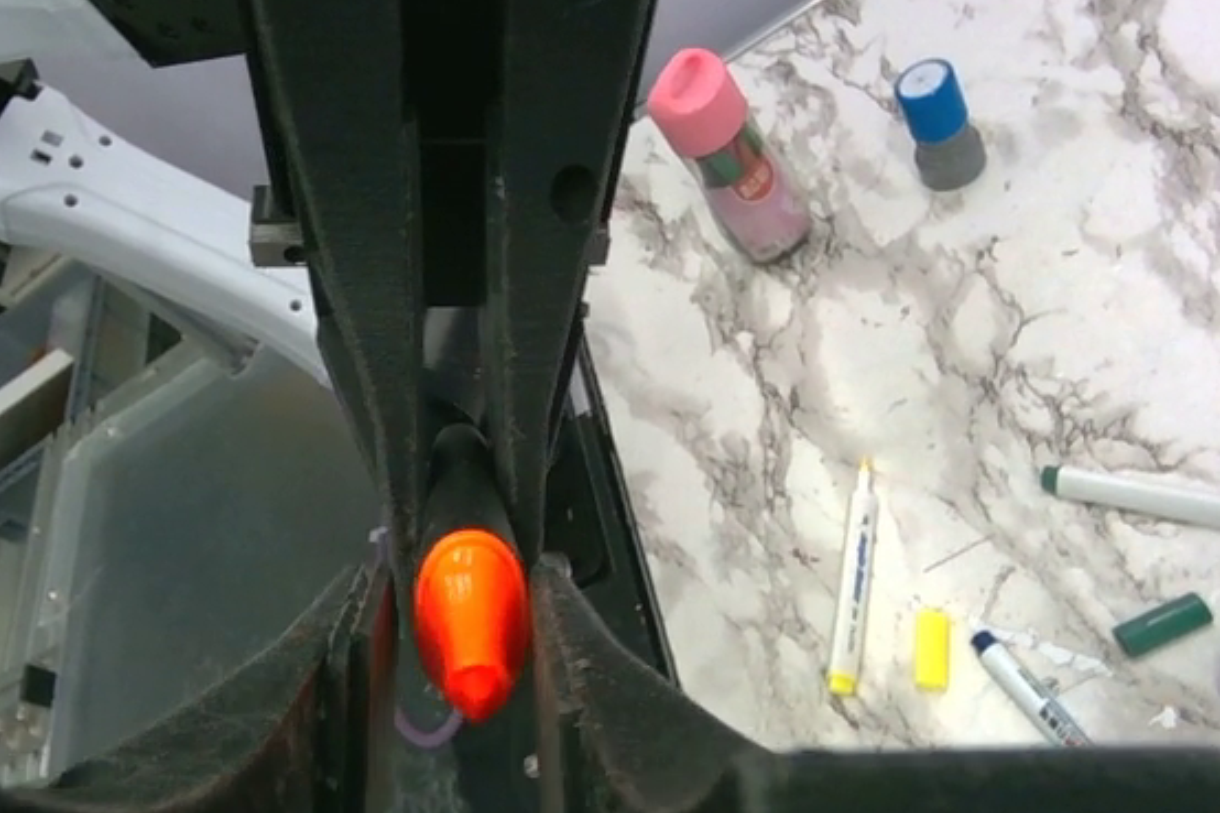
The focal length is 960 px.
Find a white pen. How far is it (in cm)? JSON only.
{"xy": [862, 510], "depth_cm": 44.3}
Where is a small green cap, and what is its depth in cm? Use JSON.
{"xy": [1146, 631], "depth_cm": 35.0}
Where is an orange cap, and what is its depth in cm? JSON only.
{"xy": [472, 580], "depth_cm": 12.9}
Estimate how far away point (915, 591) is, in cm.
41.4
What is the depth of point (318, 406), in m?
0.738
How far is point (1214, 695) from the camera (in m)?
0.336
